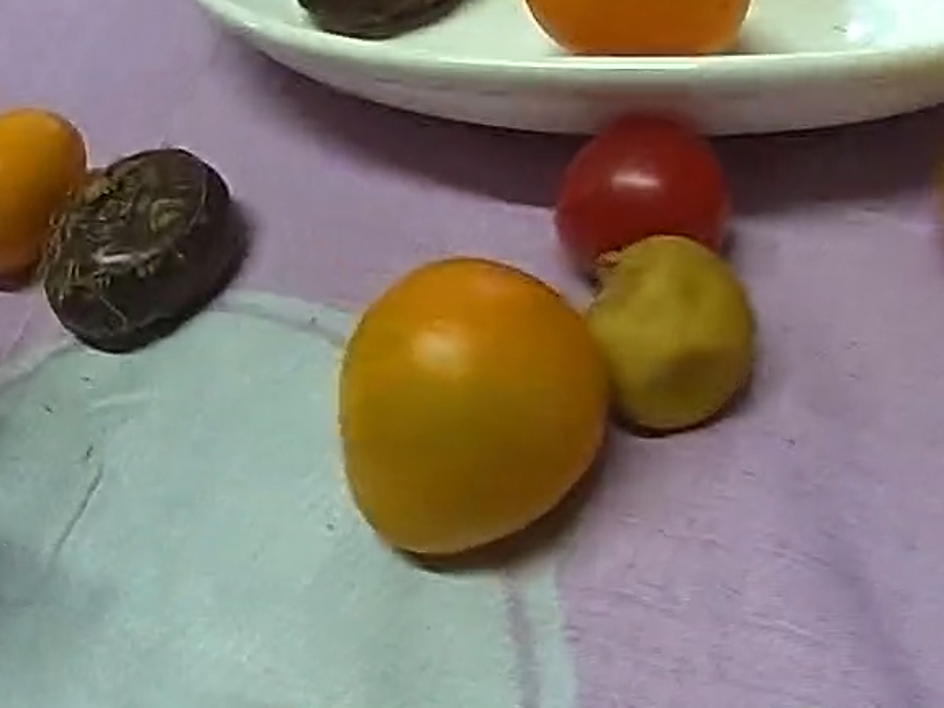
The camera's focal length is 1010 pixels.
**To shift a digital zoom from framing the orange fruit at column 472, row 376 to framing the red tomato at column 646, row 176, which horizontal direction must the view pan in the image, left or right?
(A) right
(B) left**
(A) right

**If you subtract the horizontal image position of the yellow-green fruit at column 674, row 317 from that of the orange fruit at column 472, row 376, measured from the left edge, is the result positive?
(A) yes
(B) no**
(B) no

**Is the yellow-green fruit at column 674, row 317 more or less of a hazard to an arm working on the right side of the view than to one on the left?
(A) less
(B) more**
(B) more

